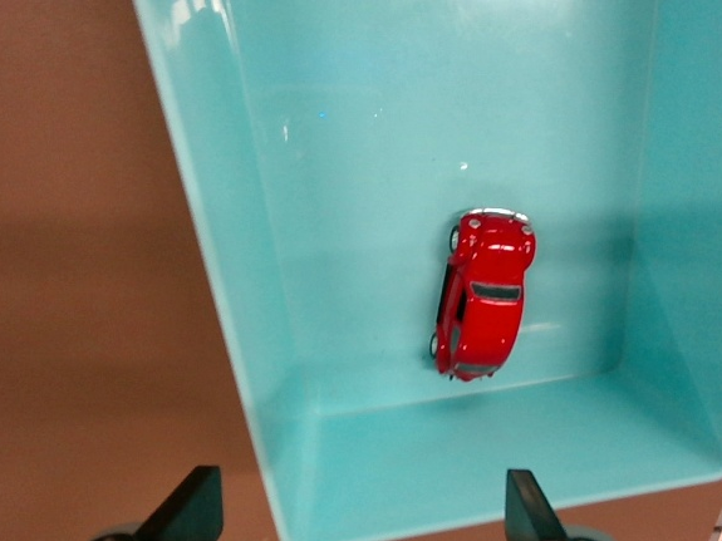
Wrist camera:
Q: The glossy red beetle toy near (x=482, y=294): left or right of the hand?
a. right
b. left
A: a
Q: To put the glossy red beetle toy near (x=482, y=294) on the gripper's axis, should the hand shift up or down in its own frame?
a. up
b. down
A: a
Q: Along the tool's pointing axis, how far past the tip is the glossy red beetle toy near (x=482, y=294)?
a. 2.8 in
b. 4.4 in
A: b
